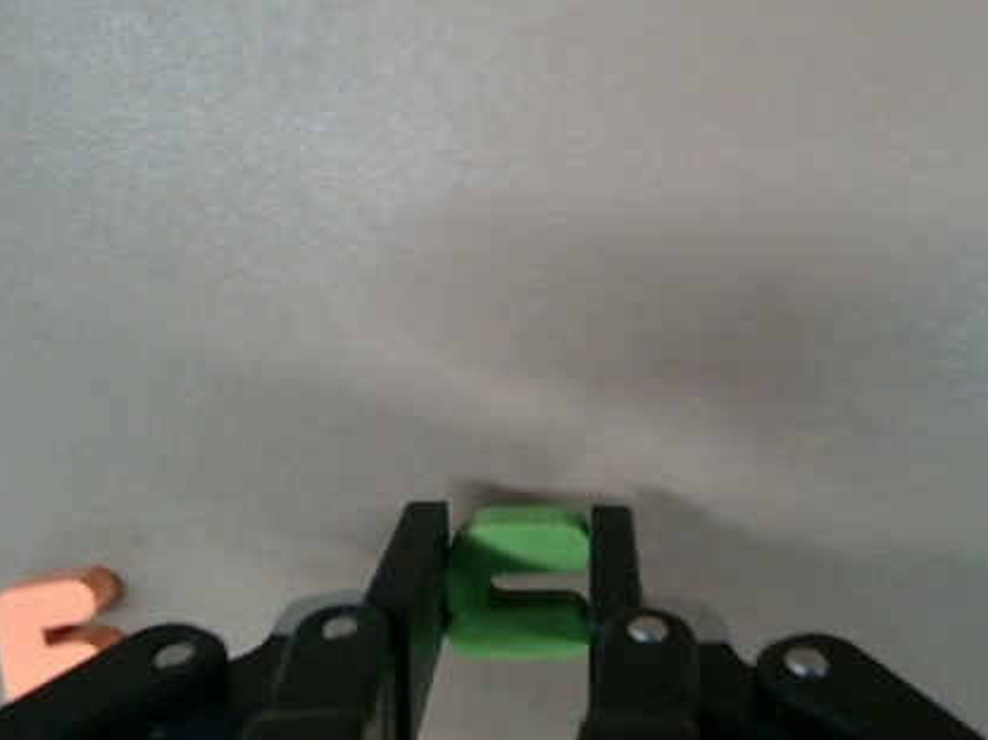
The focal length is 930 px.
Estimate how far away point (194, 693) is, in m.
0.105
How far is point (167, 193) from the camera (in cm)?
17.3
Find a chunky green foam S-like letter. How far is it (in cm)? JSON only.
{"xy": [505, 541], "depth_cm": 15.1}
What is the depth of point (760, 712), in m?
0.109
